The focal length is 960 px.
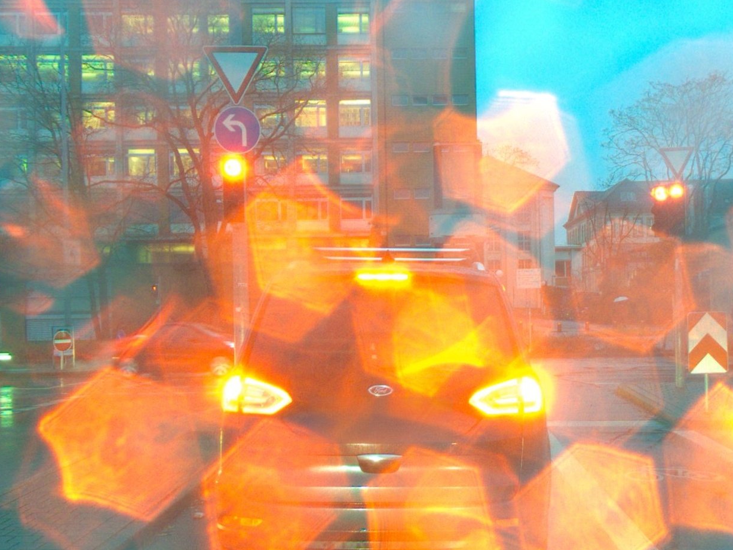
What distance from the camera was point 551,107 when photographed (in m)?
15.6

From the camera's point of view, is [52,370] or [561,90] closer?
[561,90]

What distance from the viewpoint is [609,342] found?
12400 millimetres

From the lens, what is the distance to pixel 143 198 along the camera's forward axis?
12.6 m

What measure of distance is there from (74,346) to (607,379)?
20527 mm

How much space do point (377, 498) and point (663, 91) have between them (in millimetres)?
12156

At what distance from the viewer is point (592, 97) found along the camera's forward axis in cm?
1538

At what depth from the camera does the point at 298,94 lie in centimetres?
1282

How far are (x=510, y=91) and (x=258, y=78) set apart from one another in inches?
183

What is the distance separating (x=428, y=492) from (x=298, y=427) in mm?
694

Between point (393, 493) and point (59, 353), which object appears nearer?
point (393, 493)

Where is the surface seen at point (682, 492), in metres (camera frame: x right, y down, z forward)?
(4.02, 2.63, 11.93)

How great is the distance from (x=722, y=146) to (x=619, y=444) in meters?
5.36

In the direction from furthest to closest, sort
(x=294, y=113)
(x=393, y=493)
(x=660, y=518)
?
(x=294, y=113), (x=660, y=518), (x=393, y=493)

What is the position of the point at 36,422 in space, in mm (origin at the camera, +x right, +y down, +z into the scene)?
(-9454, 4055, 28643)

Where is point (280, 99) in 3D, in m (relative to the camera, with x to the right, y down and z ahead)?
(-1.11, -2.18, 12.79)

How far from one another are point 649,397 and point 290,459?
28.0ft

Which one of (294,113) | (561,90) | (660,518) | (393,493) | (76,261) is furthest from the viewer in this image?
(76,261)

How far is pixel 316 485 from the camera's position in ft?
15.1

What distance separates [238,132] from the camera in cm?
1274

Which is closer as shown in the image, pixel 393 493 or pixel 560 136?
pixel 393 493

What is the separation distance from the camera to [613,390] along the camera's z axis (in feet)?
40.6

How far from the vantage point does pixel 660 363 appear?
12251mm
